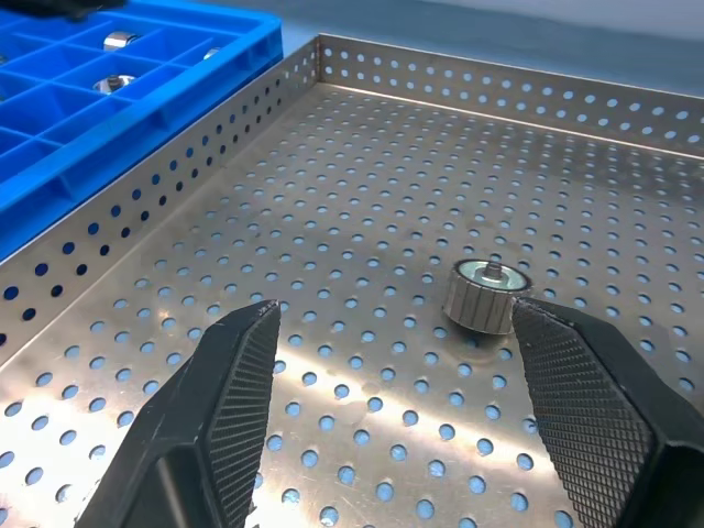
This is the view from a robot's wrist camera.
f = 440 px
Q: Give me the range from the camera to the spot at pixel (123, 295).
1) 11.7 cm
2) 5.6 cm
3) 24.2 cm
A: 3
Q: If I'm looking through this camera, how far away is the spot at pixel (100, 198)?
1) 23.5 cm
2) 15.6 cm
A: 1
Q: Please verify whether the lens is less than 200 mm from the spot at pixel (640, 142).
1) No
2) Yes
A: 1
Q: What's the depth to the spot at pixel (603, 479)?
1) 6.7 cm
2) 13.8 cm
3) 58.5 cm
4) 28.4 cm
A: 1
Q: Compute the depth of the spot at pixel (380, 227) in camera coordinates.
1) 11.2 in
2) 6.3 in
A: 1
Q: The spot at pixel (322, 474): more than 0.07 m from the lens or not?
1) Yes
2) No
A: 1
